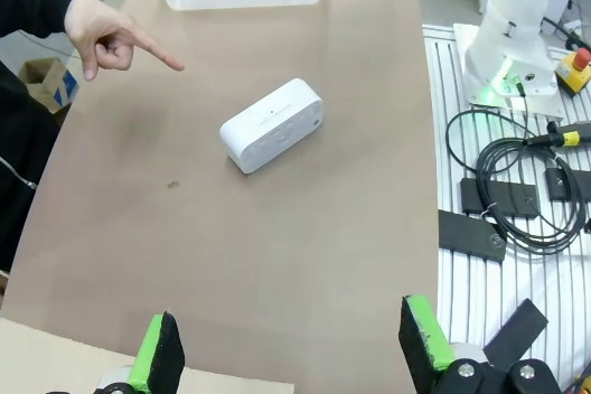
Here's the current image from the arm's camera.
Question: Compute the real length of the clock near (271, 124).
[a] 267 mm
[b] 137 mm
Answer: b

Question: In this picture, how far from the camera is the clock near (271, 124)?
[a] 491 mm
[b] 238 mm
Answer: a

